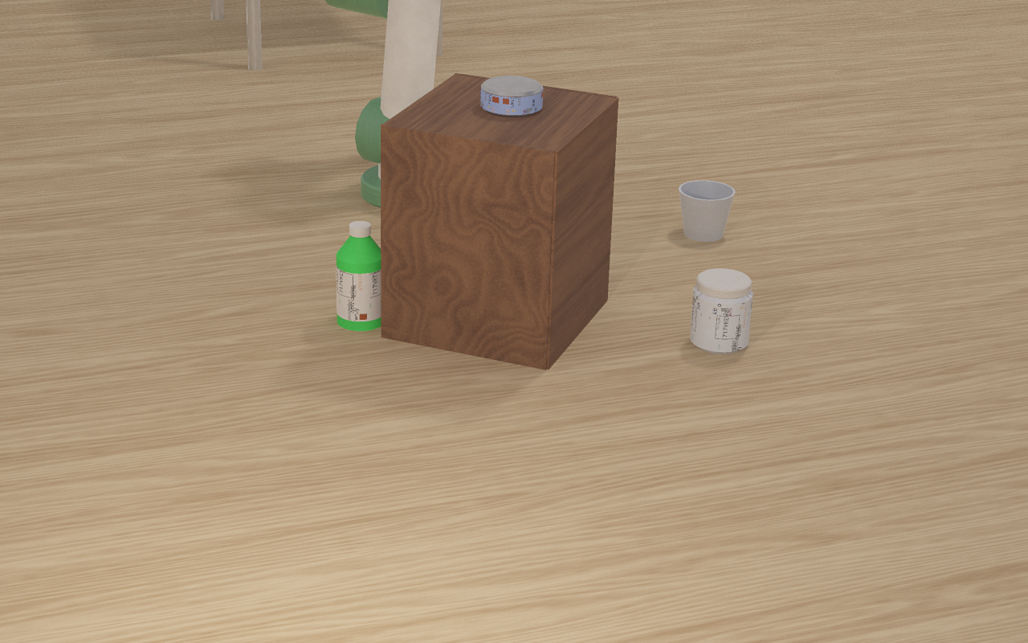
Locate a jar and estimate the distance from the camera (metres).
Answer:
(721, 311), 2.520 metres

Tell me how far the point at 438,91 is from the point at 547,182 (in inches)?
11.27

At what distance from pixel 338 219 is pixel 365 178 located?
4.34 inches

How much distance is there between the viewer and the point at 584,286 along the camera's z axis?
258.2 cm

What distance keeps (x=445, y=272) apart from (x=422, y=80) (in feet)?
1.887

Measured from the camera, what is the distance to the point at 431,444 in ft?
7.526

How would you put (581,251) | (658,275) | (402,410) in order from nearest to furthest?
(402,410) → (581,251) → (658,275)

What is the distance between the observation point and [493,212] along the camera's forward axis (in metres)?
2.428

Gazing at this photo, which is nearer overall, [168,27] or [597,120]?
[597,120]

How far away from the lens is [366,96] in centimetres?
354.8

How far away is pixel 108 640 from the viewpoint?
1.895 metres

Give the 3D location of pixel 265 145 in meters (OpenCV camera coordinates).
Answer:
(-0.445, -0.314, 3.277)

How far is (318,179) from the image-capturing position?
3.131 metres

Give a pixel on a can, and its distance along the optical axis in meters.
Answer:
(511, 96), 2.467 meters

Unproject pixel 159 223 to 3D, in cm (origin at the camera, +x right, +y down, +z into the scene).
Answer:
(-56.7, -15.7, 293.3)

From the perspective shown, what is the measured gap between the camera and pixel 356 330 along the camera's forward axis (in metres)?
2.588

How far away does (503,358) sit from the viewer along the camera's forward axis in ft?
8.238

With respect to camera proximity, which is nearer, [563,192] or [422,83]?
[563,192]

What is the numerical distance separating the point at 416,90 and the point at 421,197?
0.547m
